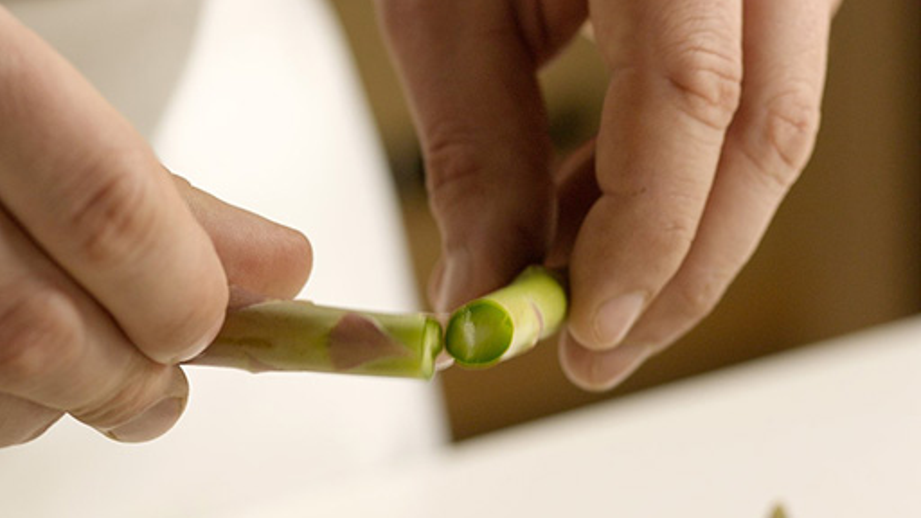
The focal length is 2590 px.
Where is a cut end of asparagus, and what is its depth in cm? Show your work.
Position in the image: (506, 321)
Edge pixels: (450, 353), (562, 288)
Size in the image = sqrt((562 - 450)^2 + (353 - 288)^2) = 129 px
Real size ≈ 2.6 cm
Distance from the camera = focal length * real size / size in the image = 2590 * 2.6 / 129 = 52.2 cm
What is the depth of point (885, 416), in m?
0.79
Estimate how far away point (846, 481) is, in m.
0.74
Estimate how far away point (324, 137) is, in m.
0.80
